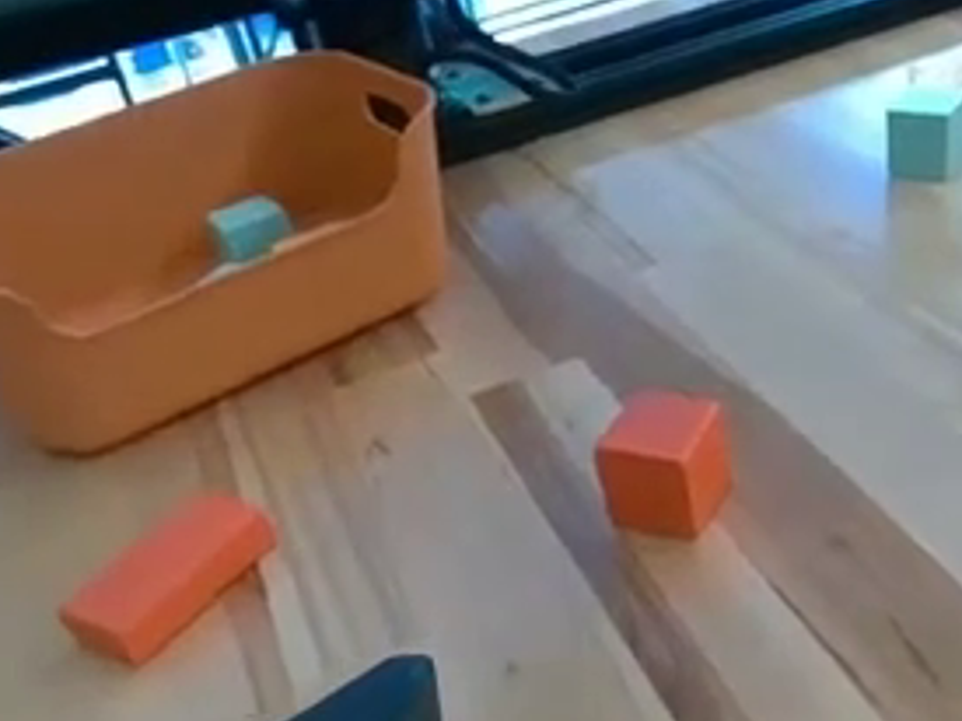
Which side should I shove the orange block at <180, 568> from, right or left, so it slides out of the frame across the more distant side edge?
left
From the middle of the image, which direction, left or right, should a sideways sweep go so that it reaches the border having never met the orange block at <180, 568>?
right
